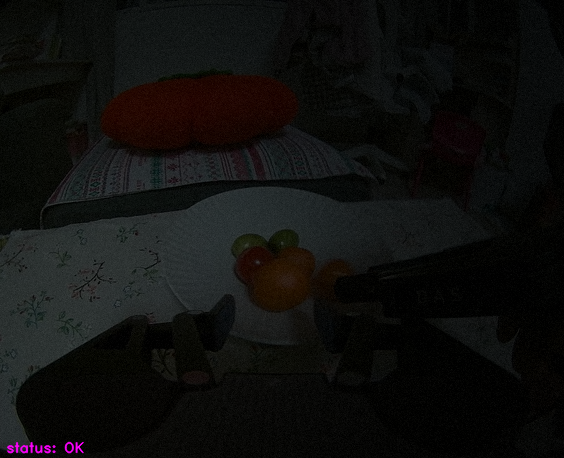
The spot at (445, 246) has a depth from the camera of 0.338 m.
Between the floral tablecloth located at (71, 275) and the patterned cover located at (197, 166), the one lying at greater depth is the patterned cover.
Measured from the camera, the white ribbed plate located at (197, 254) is 0.240 m away.
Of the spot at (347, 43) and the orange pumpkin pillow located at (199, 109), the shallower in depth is the orange pumpkin pillow located at (199, 109).
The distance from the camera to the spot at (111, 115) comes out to 0.339 m.
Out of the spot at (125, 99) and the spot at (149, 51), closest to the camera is the spot at (125, 99).
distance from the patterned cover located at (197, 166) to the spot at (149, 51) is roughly 1.655 m
